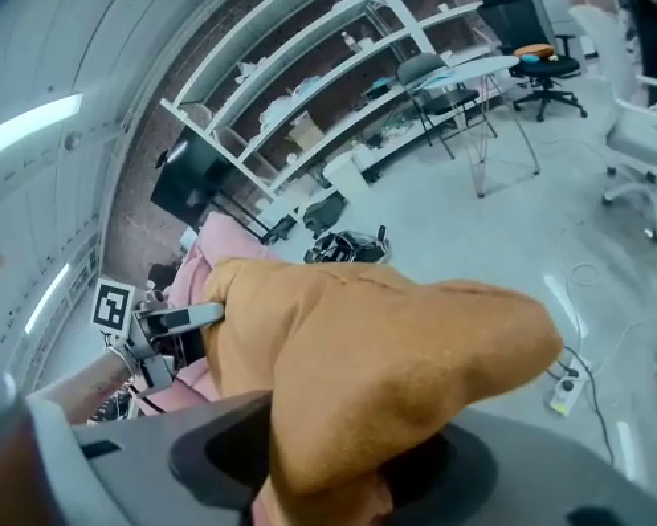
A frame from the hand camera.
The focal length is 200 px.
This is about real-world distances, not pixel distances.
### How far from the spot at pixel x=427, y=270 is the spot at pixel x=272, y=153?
Just about 7.4 feet.

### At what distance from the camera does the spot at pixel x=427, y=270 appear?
Looks like 3.2 feet.

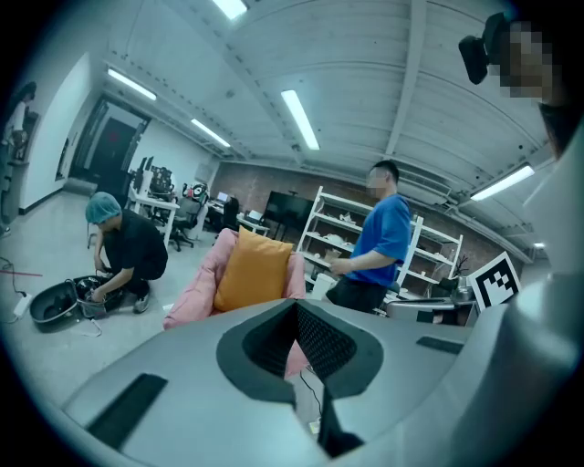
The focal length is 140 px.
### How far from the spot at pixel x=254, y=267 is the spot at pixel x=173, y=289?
Just about 4.3 feet.

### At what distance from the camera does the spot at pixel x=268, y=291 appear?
Looks like 2.4 feet.

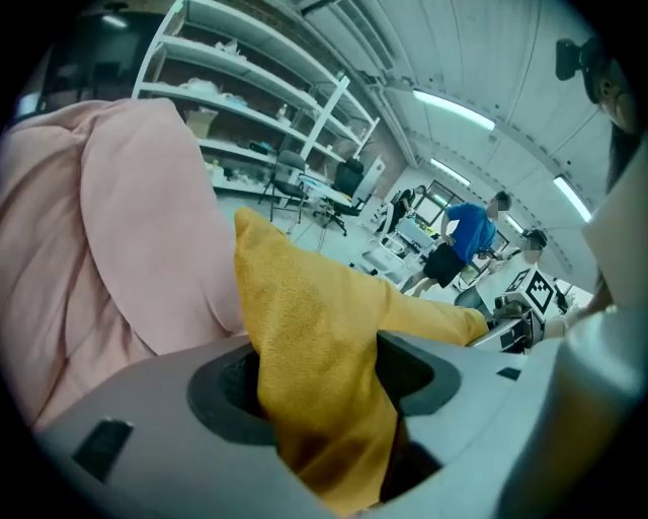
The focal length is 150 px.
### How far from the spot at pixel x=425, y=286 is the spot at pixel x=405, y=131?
Just about 14.4 feet.

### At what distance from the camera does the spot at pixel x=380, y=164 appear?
Looks like 10.0 feet.

